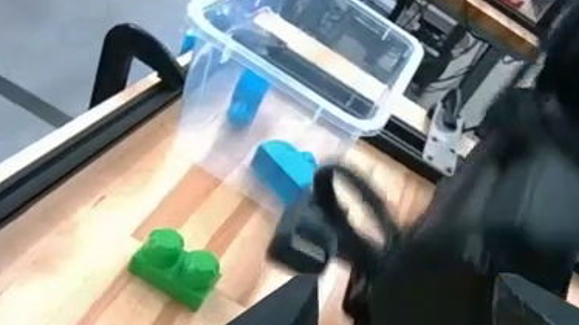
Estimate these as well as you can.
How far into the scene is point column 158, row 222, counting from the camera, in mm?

about 450 mm

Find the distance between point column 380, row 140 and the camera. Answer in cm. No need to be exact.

about 67 cm

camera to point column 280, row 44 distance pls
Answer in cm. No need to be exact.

about 67 cm

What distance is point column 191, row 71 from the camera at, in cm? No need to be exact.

about 46 cm

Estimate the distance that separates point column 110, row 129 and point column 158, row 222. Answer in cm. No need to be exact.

about 10 cm

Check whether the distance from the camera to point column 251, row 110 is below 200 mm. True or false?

false

